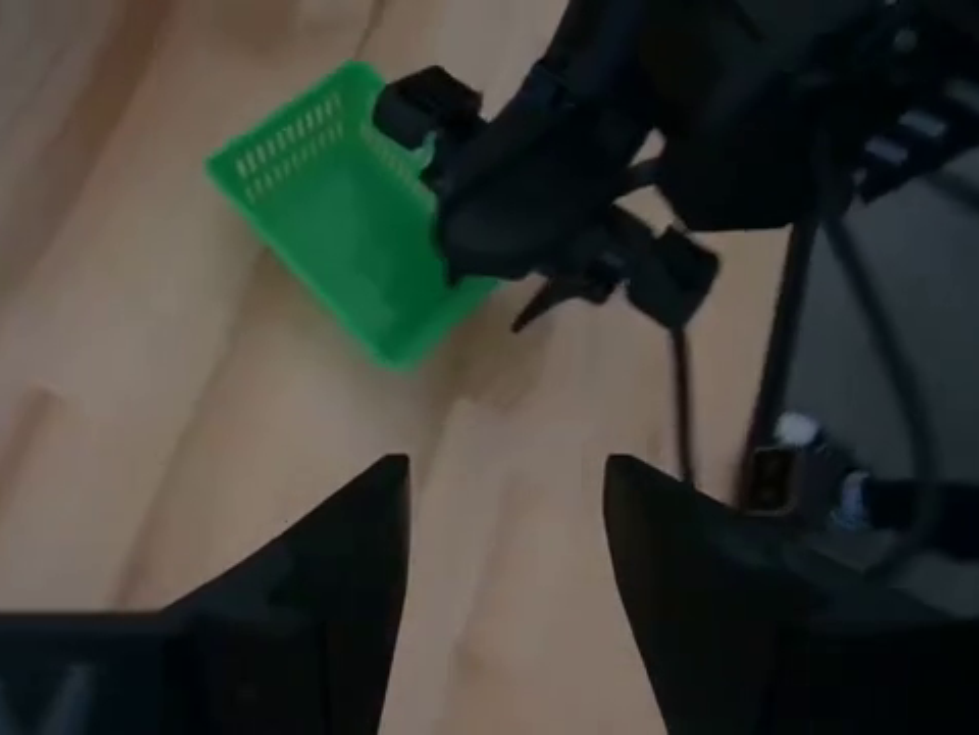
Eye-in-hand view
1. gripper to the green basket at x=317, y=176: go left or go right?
Left.
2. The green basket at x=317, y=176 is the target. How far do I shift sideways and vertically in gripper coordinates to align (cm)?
Left 9.9 centimetres, up 3.0 centimetres.
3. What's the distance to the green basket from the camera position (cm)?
41.6 centimetres.
